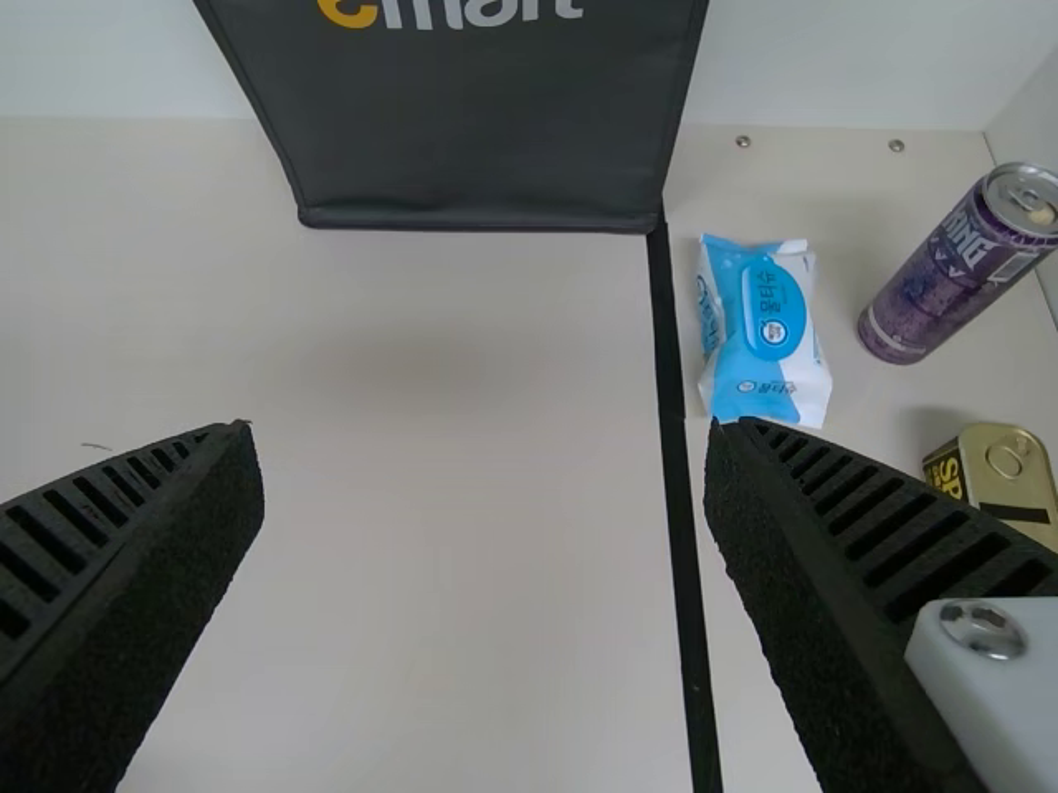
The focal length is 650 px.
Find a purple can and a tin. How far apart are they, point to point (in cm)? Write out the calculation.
Purple can: pixel (959, 266), depth ≈ 39.4 cm
Tin: pixel (1012, 479), depth ≈ 40.9 cm
Gap across the image ≈ 14.0 cm
Depth gap = 40.9 − 39.4 = 1.5 cm
Total distance = √(gap across the image² + depth gap²) = √(14.0² + 1.5²) = 14.1 cm
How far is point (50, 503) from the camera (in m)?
0.084
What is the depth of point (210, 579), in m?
0.094
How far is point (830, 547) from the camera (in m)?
0.079
